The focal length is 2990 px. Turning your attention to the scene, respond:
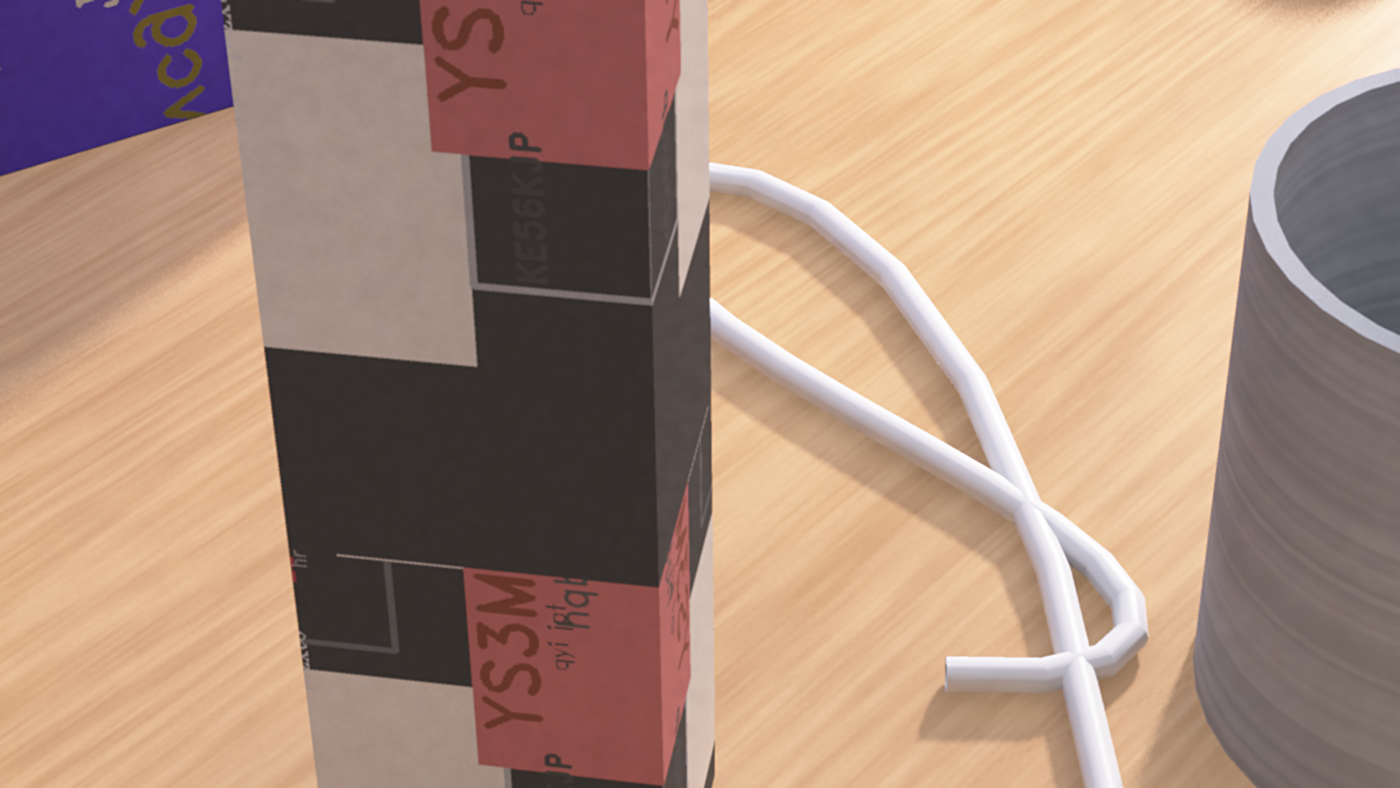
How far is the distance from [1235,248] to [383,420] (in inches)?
8.81

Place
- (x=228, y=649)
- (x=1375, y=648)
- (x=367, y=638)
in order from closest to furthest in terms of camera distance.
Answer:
(x=367, y=638), (x=1375, y=648), (x=228, y=649)

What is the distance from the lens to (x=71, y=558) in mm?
458

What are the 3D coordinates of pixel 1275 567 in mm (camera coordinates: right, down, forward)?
(76, 23, 394)

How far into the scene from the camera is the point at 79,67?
1.764ft

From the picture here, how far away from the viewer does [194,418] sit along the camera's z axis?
0.485 meters

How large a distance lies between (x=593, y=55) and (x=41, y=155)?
0.858 ft

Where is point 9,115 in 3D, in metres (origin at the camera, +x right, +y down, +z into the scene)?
(-0.124, -0.050, 0.535)

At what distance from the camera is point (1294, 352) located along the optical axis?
0.375 m

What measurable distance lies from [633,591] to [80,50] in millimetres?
229

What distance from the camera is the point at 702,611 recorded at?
1.275 feet

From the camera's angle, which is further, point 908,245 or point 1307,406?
point 908,245

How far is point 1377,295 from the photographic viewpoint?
1.416 feet

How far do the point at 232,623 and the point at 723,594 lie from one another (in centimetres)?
7.3

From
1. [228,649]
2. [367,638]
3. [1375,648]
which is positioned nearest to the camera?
[367,638]

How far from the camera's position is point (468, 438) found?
339 mm

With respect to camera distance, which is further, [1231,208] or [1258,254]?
[1231,208]

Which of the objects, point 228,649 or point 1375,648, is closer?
point 1375,648

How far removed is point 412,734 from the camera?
14.56 inches

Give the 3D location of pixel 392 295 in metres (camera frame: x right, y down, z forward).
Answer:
(-0.034, -0.011, 0.329)

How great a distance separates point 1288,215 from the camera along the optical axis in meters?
0.406

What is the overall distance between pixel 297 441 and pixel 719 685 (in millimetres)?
109
